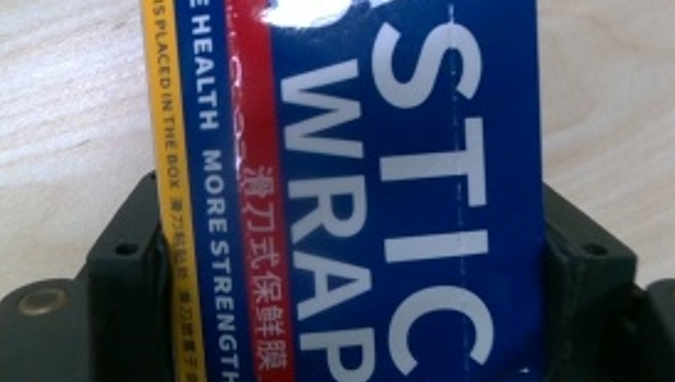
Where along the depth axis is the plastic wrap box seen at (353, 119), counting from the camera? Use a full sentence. From the viewpoint of this photo, the plastic wrap box seen at (353, 119) is 75mm away.
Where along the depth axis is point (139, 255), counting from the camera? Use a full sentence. From the viewpoint of this photo, point (139, 255) is 70mm away.
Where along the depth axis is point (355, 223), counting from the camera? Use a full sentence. From the viewpoint of this photo, point (355, 223) is 77mm away.
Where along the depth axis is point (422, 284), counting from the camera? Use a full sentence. From the viewpoint of this photo, point (422, 284) is 79mm away.
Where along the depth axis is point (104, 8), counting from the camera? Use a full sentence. From the viewpoint of this photo, point (104, 8) is 111mm away.
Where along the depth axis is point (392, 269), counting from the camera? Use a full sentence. From the viewpoint of this photo, point (392, 269) is 78mm away.
